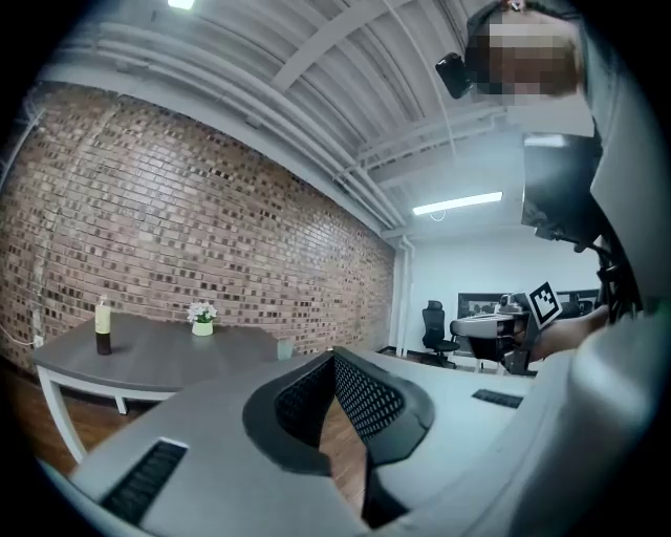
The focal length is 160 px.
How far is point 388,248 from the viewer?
3.339 metres

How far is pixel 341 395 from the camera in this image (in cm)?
8.6

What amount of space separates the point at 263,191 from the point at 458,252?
3.416m

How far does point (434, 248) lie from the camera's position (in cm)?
297.3

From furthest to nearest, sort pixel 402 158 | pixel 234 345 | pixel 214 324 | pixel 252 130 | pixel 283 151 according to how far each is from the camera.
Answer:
pixel 402 158
pixel 283 151
pixel 252 130
pixel 214 324
pixel 234 345

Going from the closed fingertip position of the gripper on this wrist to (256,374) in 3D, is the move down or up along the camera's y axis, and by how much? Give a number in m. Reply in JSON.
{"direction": "down", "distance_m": 0.370}

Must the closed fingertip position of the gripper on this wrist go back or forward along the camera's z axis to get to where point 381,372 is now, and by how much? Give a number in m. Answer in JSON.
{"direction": "back", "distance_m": 0.040}

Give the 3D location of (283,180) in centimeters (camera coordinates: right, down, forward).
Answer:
(-52.4, -88.2, 146.1)

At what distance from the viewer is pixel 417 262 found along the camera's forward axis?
10.260 ft

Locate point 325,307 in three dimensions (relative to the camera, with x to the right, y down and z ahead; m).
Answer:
(-0.112, 0.486, 1.842)

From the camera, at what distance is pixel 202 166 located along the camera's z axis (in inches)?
35.12

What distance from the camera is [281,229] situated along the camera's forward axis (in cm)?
144.9

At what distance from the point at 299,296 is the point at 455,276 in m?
2.895

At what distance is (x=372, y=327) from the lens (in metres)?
2.697

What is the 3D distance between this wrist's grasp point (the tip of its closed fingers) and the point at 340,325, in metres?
2.059

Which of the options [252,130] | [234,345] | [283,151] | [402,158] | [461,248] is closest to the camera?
[234,345]

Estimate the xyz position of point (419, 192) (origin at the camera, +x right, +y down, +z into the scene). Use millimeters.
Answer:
(1459, -1283, 2384)

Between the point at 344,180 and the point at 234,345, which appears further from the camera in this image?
the point at 344,180

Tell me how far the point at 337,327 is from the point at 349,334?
0.317 meters

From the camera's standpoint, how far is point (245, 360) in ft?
2.001

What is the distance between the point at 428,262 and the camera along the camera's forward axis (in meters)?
2.995

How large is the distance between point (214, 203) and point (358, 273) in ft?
6.472

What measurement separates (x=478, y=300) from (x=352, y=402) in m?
3.479

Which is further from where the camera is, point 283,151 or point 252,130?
point 283,151

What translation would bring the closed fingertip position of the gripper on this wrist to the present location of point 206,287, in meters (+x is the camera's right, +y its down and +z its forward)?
(-0.935, 0.098, 0.840)

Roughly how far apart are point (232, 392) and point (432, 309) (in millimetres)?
3101

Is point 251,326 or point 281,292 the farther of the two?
point 281,292
